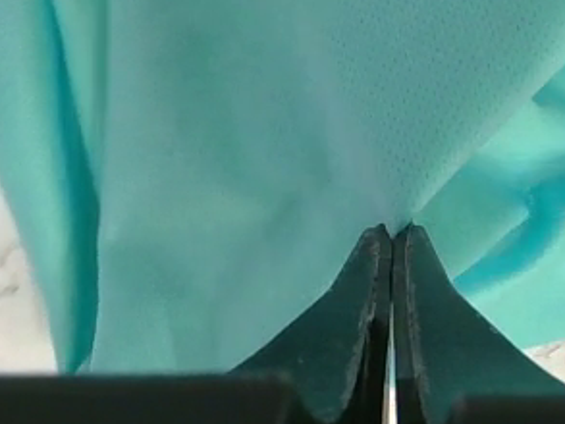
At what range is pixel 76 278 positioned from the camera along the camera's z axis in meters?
0.225

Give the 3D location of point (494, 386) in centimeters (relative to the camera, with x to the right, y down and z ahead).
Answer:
(2.2, 1.8, 7.7)

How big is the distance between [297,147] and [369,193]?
0.029m

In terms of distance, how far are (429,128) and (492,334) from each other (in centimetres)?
6.4

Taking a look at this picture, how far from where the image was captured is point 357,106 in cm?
15.4

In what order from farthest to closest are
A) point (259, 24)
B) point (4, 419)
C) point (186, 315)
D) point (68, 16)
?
1. point (186, 315)
2. point (68, 16)
3. point (259, 24)
4. point (4, 419)

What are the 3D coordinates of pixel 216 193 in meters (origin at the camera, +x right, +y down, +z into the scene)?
(-0.016, -0.005, 0.197)

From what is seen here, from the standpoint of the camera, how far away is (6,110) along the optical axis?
7.90 inches

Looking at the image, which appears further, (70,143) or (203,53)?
(70,143)

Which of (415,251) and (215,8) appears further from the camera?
(215,8)

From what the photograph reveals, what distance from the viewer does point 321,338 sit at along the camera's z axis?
9.4 centimetres

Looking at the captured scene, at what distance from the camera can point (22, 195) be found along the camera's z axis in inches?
8.33

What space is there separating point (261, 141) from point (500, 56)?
0.063m

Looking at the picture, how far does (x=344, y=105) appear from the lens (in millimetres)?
155

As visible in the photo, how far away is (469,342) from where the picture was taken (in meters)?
0.090

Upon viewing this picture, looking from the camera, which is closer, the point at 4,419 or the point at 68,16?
the point at 4,419

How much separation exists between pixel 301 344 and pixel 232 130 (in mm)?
103

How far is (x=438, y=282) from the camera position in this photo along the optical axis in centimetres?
11.4

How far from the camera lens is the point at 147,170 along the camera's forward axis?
0.662 ft

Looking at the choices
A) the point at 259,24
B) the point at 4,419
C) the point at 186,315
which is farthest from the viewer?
the point at 186,315

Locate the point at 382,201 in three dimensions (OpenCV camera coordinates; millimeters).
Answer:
(20, -2, 150)

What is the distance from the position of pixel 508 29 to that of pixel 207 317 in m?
0.112

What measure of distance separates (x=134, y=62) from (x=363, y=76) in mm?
67
